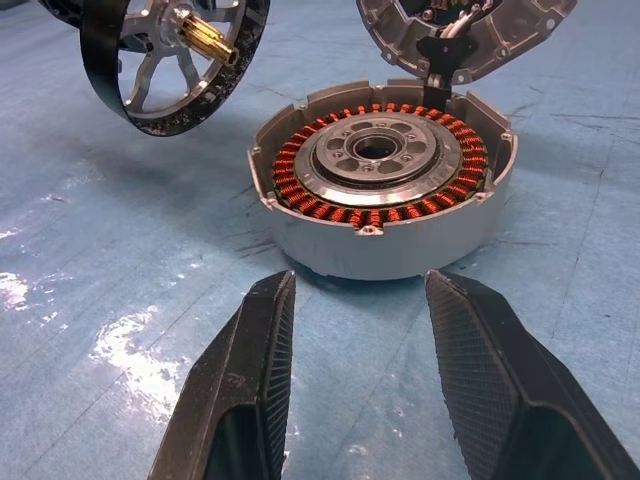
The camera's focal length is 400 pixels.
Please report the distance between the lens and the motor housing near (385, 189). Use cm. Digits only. 13.1
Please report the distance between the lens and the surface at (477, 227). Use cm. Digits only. 12.2
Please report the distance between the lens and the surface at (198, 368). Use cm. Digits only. 6.4
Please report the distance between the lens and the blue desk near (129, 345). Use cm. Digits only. 13.7
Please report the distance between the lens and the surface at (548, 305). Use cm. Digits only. 12.4
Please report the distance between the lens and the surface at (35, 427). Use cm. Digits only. 12.1
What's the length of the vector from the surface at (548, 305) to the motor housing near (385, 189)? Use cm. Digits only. 6.3
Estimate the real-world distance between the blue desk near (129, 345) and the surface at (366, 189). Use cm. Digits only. 9.8
